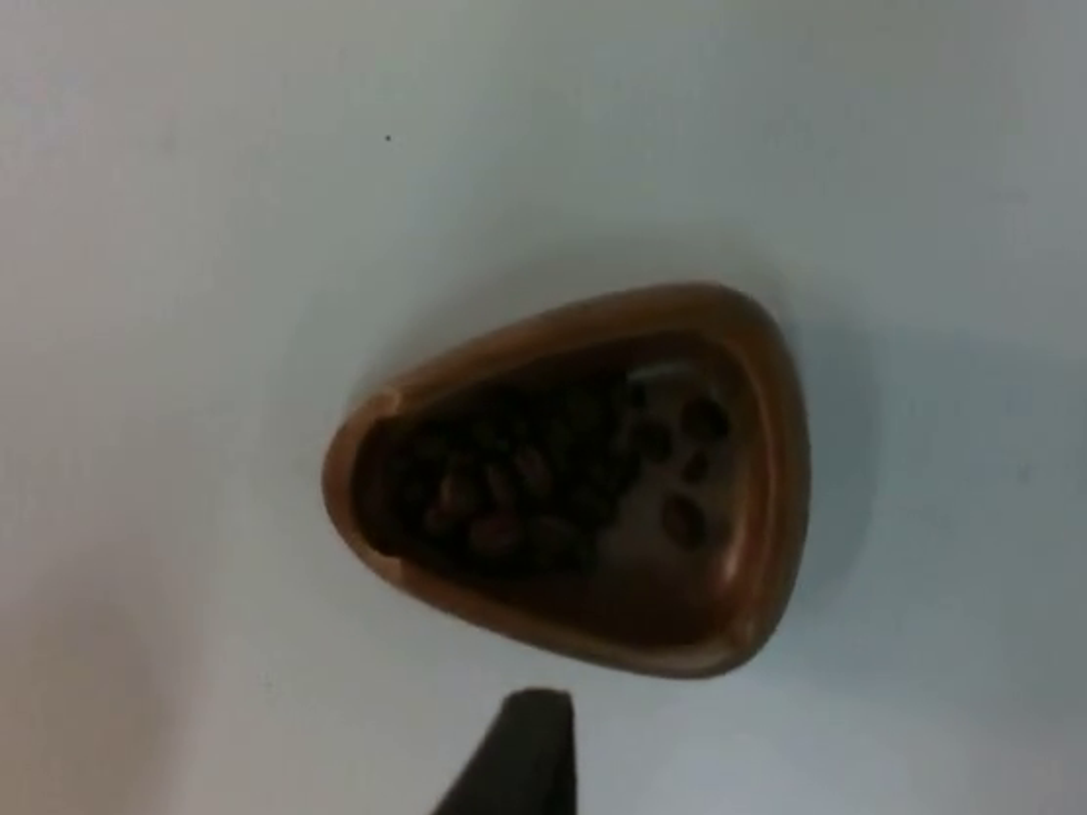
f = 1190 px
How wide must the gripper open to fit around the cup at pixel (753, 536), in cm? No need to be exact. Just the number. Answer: 7
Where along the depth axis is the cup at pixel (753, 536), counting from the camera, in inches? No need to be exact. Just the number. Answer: 9
